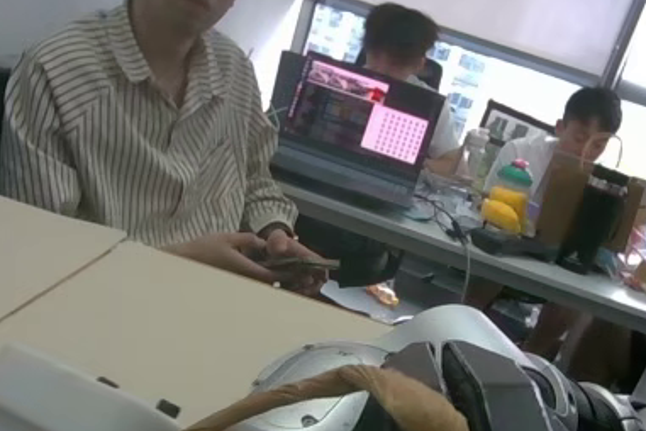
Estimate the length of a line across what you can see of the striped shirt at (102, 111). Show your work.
True span ≈ 40.1 cm
Edges: (11, 81), (268, 167)
Span in the image = √((268 − 11)² + (167 − 81)²) = 271 px
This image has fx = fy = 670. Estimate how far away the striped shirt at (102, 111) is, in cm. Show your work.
Distance from the camera = focal length × true span / span in the image = 670 × 40.1 / 271 = 99.1 cm
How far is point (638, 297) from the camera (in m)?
1.267
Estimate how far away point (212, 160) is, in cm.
104.1
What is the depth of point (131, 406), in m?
0.121
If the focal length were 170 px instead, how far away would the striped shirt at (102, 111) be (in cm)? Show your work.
Distance from the camera = focal length × true span / span in the image = 170 × 40.1 / 271 = 25.2 cm
